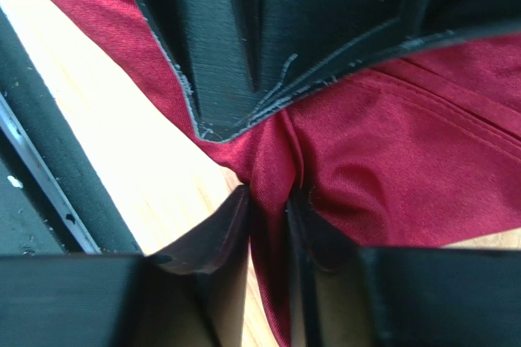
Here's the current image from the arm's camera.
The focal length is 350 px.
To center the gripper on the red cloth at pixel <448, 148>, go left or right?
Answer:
right
